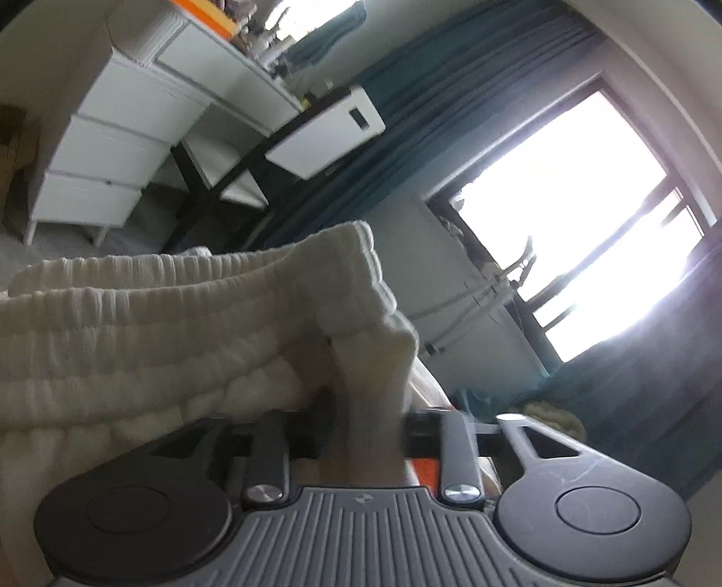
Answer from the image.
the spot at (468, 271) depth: 1.49 m
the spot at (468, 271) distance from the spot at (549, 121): 0.98 m
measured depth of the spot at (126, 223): 1.02 m
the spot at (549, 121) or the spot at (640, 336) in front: the spot at (640, 336)
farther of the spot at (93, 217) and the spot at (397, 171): the spot at (397, 171)
